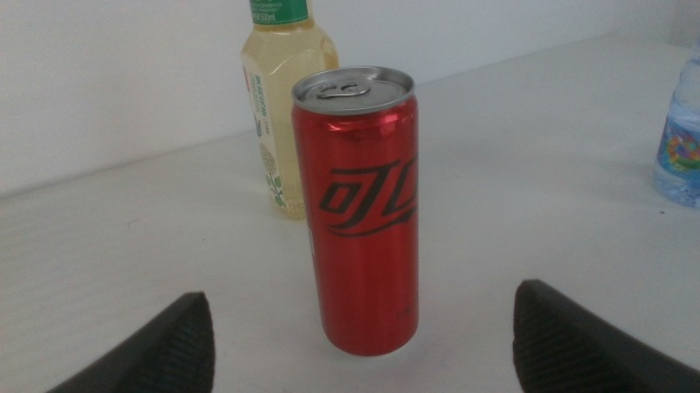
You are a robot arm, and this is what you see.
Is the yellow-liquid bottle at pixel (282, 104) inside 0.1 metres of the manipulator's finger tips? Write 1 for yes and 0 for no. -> 0
